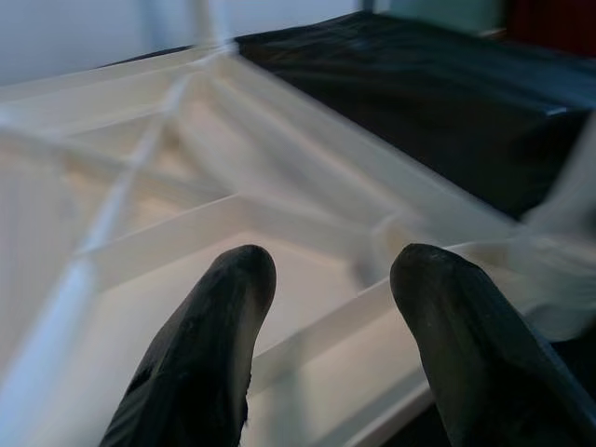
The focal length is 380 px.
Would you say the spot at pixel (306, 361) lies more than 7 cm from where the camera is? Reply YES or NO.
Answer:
YES
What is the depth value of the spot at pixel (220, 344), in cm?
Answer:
It's about 6.5 cm away.
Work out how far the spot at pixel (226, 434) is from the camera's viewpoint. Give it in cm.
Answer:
6.6 cm, roughly.
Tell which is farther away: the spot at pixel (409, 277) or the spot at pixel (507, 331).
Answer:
The spot at pixel (409, 277), I'd say.
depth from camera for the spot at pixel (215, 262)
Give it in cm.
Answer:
The spot at pixel (215, 262) sits about 8.8 cm away.
